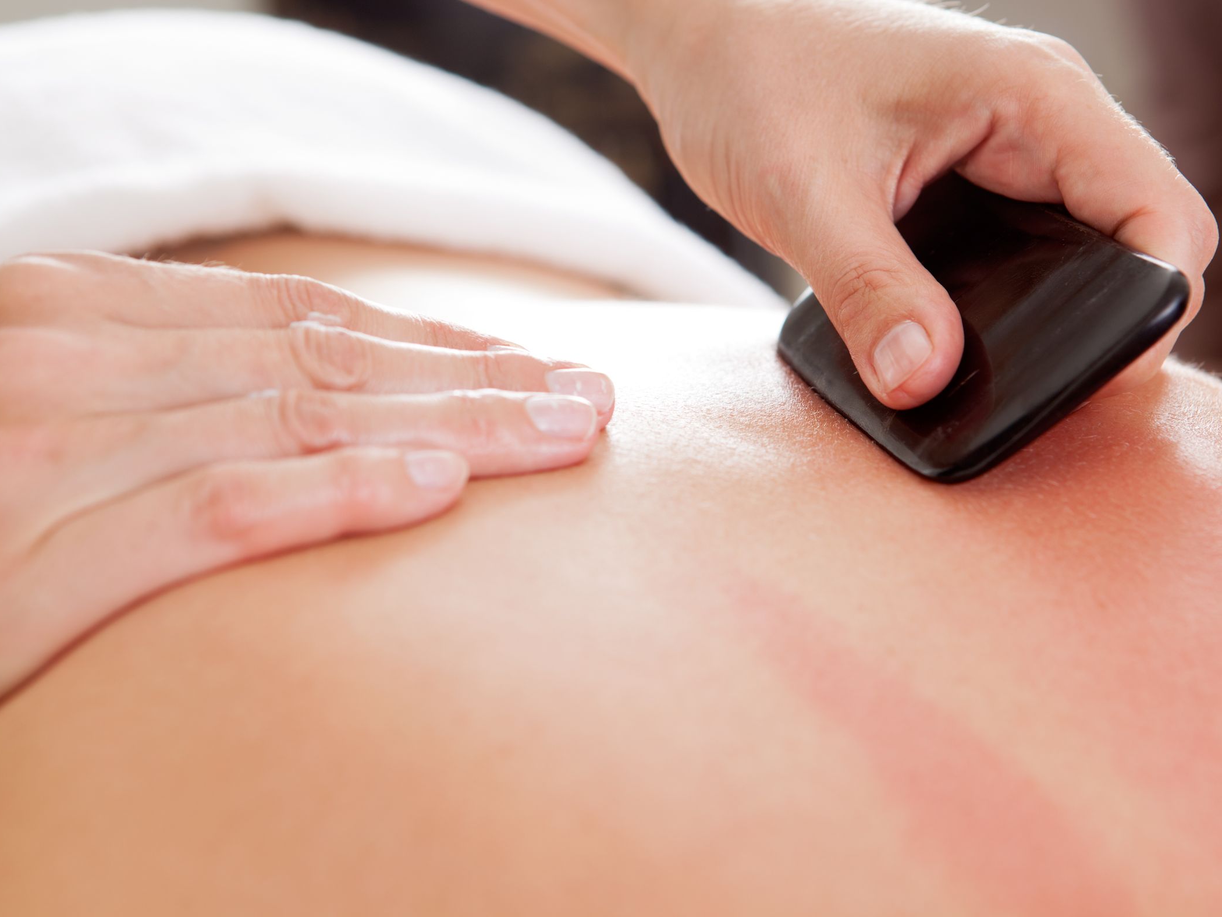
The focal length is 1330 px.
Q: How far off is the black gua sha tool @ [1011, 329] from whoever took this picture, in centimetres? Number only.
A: 27.0
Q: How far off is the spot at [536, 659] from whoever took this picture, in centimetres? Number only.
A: 22.6
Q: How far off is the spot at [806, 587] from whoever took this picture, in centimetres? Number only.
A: 24.2
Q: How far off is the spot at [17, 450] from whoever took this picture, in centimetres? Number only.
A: 24.3
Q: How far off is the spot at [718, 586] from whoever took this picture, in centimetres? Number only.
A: 24.1
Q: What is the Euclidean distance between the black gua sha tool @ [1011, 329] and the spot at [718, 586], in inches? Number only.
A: 3.3
